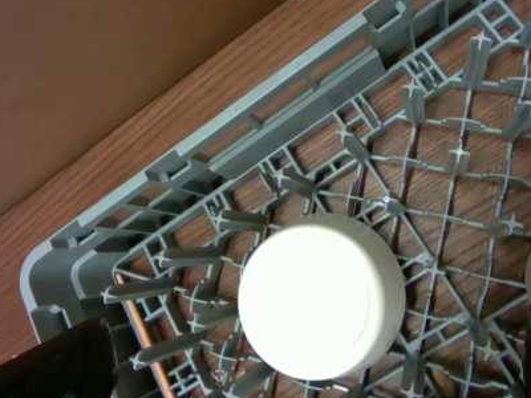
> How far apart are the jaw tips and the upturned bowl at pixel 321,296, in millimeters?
180 mm
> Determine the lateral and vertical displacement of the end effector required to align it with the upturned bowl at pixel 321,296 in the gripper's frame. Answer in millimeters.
right: 2 mm, down: 105 mm
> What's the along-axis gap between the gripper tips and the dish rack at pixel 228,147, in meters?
0.251 m
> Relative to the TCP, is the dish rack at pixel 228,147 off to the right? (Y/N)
N
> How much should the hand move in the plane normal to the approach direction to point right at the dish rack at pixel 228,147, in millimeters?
left: 72 mm, down: 44 mm
